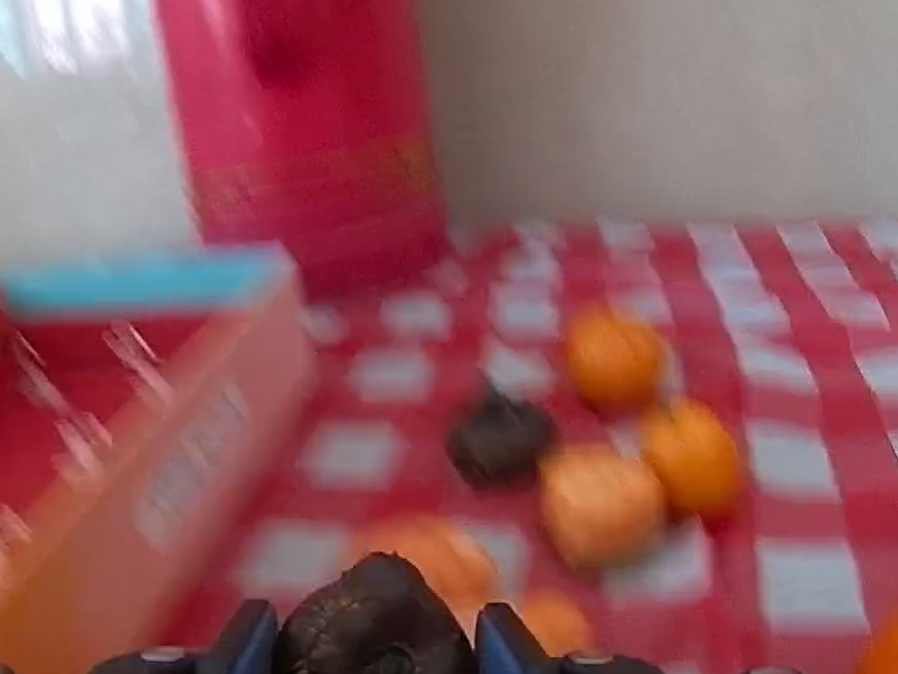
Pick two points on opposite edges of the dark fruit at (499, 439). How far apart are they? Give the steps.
Real size ≈ 3.5 cm
Opposite edges: (466, 479), (532, 403)
Size in pixels = sqrt((532 - 466)^2 + (479 - 403)^2) = 101 px
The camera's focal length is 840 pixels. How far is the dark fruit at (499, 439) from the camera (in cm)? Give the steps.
Distance from the camera = focal length * real size / size in pixels = 840 * 3.5 / 101 = 29.1 cm
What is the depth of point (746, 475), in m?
0.267
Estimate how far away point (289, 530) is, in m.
0.282
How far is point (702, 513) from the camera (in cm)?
24.4
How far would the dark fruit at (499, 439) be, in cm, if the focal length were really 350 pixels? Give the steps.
Distance from the camera = focal length * real size / size in pixels = 350 * 3.5 / 101 = 12.1 cm
